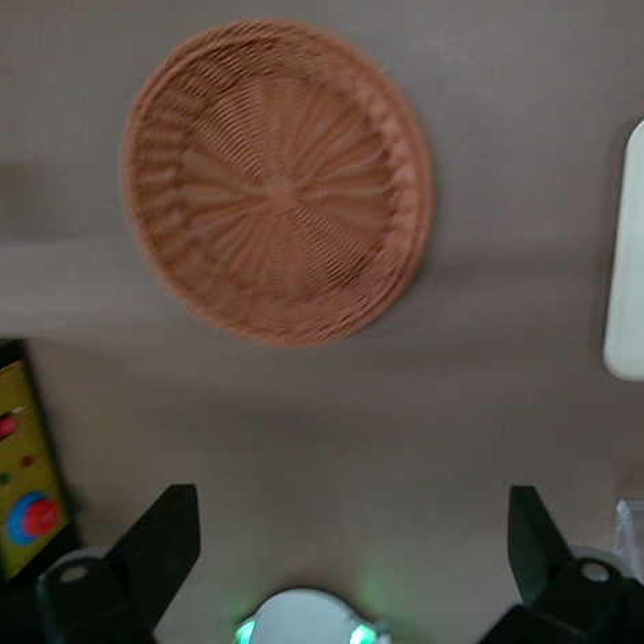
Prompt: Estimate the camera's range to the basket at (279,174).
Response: Approx. 52.7 centimeters.

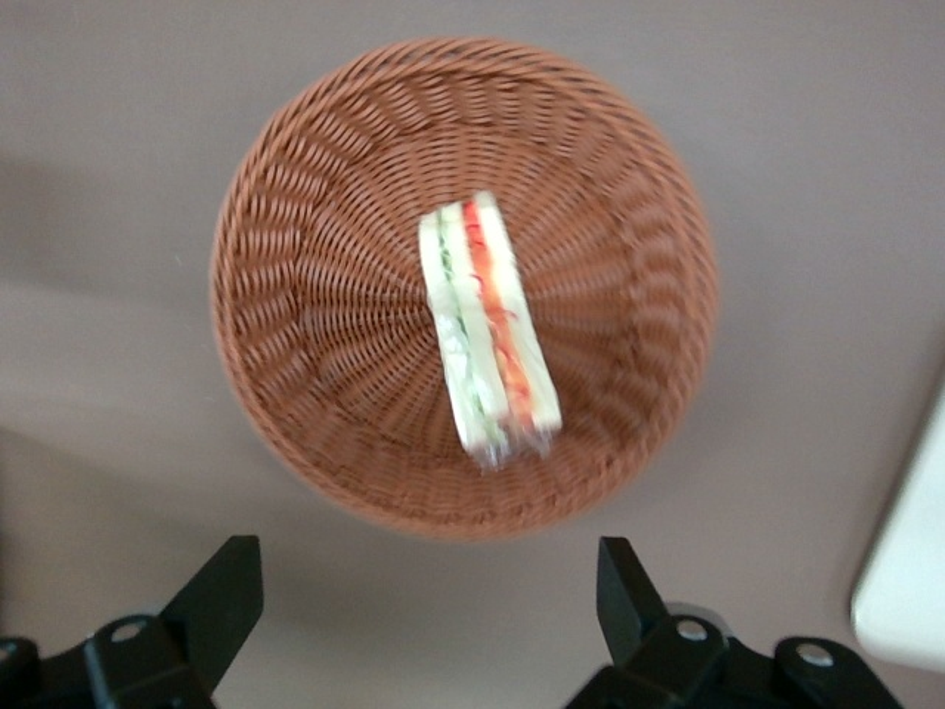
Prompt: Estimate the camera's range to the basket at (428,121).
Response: Approx. 34.5 centimeters.

